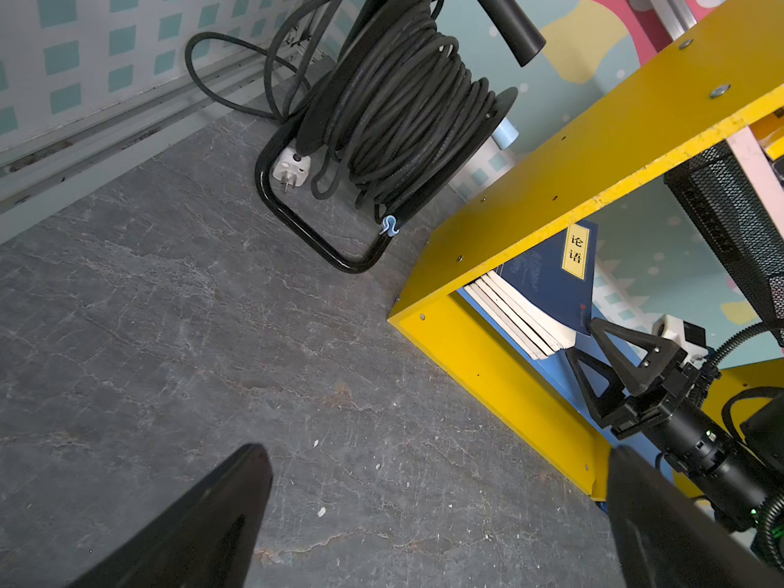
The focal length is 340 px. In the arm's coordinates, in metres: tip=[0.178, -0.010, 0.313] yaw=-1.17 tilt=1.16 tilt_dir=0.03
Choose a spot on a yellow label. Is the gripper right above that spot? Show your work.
Yellow label: pixel (570, 268)
Going straight down, the gripper lands at: (204, 487)
Error right in the image ≈ 0.294 m
Error up in the image ≈ 0.220 m
Image right, in the arm's axes = (cos(yaw), sin(yaw)) = (cos(-1.17), sin(-1.17)) = (0.390, -0.921)
Image up, in the arm's axes = (-sin(yaw), cos(yaw)) = (0.921, 0.390)
Move = error right * image right + error up * image up = 0.294 * (0.390, -0.921) + 0.220 * (0.921, 0.390) = (0.317, -0.185) m
New position = tip + move = (0.178, -0.010) + (0.317, -0.185) = (0.495, -0.195) m
Distance to move = sqrt(0.317^2 + (-0.185)^2) = 0.367 m
Lined up (within 0.02 m)? 0.367 >= 0.02, so no
